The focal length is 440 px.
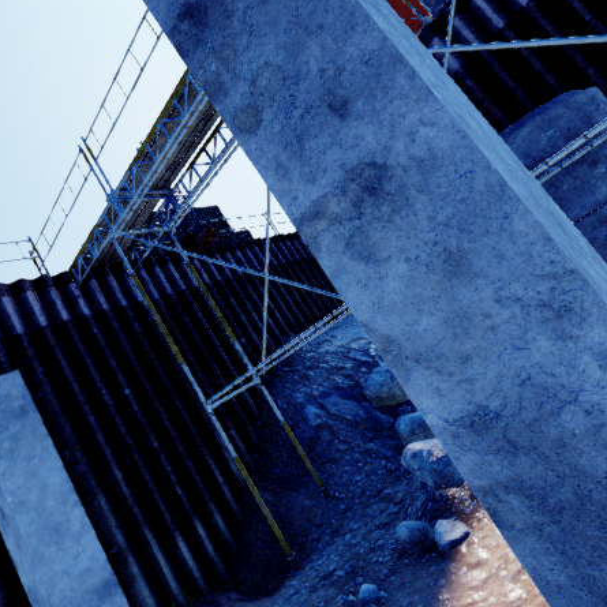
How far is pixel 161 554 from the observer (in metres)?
8.23

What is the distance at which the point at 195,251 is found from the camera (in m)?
13.4

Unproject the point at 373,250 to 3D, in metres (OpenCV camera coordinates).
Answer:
(0.22, -0.18, 1.45)

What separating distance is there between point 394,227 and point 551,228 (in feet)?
1.35

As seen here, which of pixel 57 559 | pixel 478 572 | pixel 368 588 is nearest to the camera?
pixel 57 559

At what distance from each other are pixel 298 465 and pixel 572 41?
913cm

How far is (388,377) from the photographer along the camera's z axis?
10612mm

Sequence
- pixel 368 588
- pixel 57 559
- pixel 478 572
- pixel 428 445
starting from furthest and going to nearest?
pixel 428 445
pixel 368 588
pixel 478 572
pixel 57 559

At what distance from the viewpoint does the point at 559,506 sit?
1.33 m

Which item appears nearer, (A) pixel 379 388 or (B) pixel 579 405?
(B) pixel 579 405

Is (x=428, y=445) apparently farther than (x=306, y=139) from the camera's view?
Yes

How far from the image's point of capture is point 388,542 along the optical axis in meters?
6.46

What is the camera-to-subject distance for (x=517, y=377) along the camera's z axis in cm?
131

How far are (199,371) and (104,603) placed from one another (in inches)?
273

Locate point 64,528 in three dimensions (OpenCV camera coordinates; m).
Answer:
(-2.45, 2.29, 4.29)

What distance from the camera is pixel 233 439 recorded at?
10.7 metres

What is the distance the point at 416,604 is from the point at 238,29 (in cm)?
551

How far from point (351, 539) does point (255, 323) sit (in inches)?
287

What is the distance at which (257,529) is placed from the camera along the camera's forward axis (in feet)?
31.1

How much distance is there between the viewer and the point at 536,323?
4.10 feet

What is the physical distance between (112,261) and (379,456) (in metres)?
7.85

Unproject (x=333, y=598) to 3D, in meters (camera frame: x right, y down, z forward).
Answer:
(0.36, 3.89, 5.97)

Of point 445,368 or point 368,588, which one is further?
point 368,588
